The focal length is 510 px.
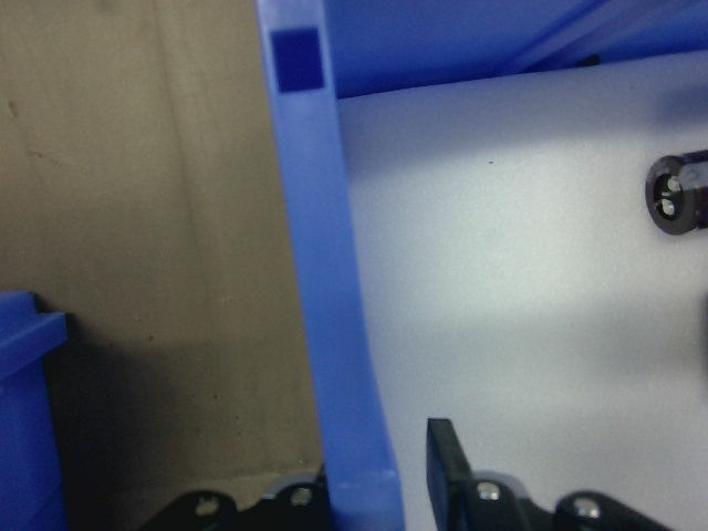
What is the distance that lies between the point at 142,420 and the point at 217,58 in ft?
0.536

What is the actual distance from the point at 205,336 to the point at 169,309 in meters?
0.020

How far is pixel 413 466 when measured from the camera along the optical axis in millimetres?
239

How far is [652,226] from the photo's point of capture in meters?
0.225

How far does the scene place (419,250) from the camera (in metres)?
0.222

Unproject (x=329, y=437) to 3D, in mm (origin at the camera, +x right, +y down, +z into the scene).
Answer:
(-6, 34, 102)

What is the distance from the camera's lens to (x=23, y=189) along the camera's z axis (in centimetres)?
21.2

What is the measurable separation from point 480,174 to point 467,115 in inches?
0.99

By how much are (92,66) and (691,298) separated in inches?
10.87

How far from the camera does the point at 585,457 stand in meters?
0.243

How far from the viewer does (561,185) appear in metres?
0.221

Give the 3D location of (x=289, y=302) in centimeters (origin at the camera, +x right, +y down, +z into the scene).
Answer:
(-3.0, 1.7, 22.6)

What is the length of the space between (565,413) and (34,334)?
0.231 meters

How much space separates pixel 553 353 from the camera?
0.233 meters

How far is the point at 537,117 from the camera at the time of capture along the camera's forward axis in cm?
21.5

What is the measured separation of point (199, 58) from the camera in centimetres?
20.6

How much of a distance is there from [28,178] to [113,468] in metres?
0.135

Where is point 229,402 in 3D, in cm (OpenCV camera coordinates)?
(-5.9, 6.3, 23.6)
